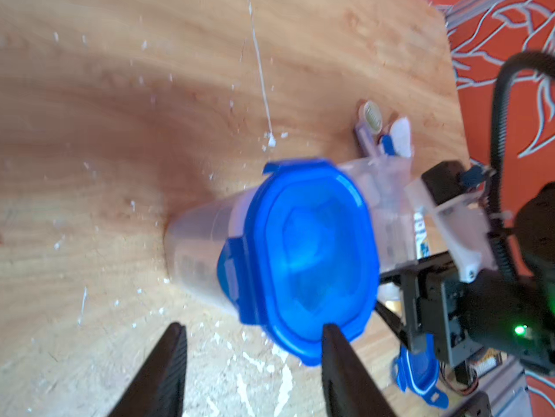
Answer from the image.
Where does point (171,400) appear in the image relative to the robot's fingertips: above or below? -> below
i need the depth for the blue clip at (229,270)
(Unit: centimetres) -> 13.2 centimeters
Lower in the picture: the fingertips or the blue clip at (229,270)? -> the fingertips
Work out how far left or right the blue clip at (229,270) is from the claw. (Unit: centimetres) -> left 1.3 centimeters
